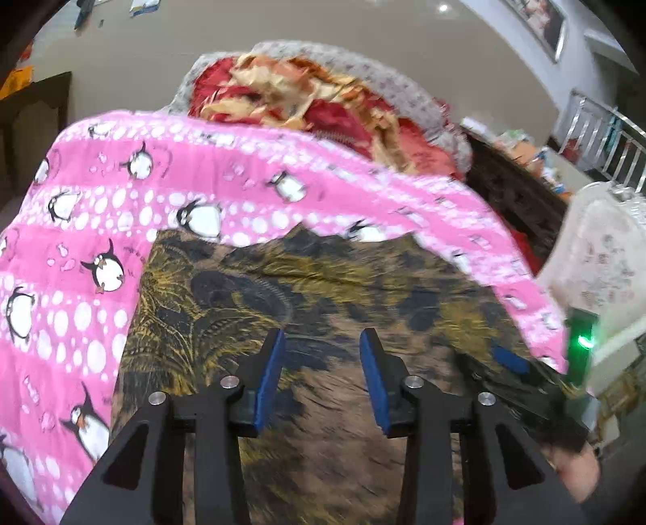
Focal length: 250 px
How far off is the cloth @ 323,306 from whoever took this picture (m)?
0.206m
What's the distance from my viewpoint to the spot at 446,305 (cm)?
26.4cm
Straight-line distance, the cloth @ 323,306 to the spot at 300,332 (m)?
0.034m
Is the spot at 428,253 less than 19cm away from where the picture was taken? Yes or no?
no
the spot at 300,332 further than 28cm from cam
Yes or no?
no
